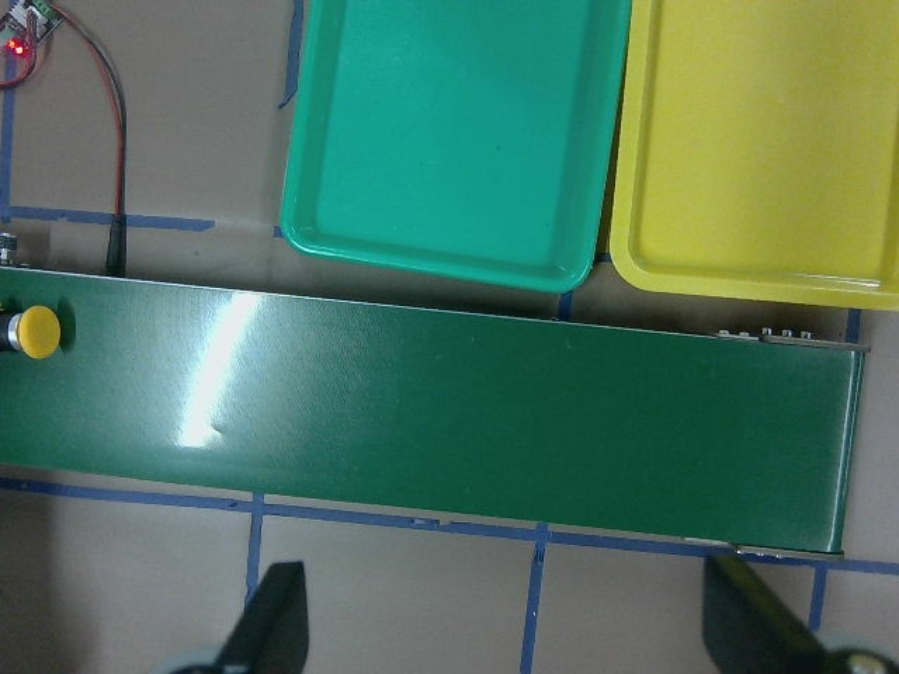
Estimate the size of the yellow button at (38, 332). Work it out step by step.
True size ≈ 3.8 cm
Edge pixels: (38, 306), (38, 358)
Apparent size = 358 - 306 = 52 px
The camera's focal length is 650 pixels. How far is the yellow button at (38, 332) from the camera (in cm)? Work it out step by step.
Distance = focal length * true size / apparent size = 650 * 3.8 / 52 = 47.5 cm
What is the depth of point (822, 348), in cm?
47.0
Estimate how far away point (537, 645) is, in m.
0.559
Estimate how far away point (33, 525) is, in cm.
57.3
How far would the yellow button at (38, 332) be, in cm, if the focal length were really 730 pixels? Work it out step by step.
Distance = focal length * true size / apparent size = 730 * 3.8 / 52 = 53.3 cm
